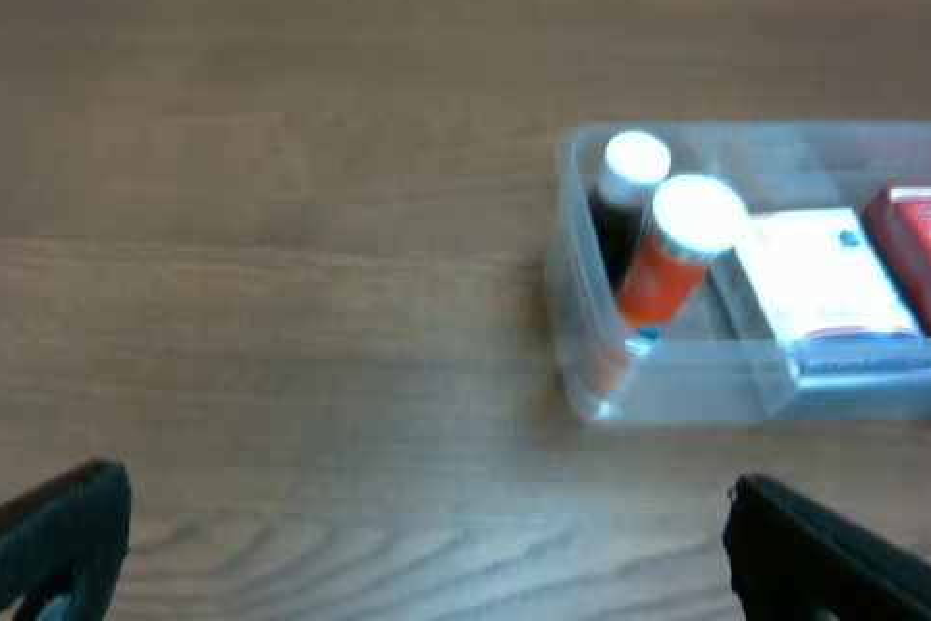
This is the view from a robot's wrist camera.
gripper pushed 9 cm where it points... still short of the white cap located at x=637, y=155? Yep
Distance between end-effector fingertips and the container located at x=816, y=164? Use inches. The container located at x=816, y=164 is 13.2 in away.
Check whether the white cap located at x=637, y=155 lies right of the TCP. Yep
